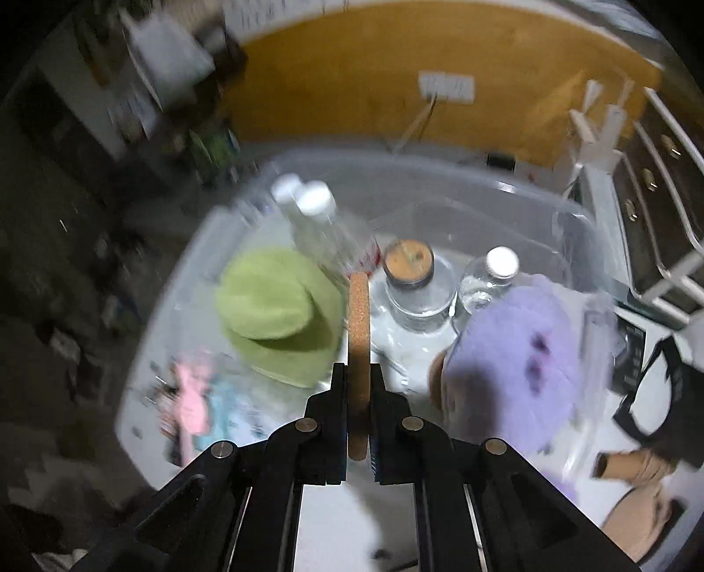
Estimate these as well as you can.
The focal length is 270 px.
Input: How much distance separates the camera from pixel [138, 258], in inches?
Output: approximately 68.0 in
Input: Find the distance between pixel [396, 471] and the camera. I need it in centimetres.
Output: approximately 6.4 cm
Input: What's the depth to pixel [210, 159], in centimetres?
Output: approximately 105.4 cm
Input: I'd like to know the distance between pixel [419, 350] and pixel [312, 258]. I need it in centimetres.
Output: approximately 19.4 cm
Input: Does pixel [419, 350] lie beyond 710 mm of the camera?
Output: no
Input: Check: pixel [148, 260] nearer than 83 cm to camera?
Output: no
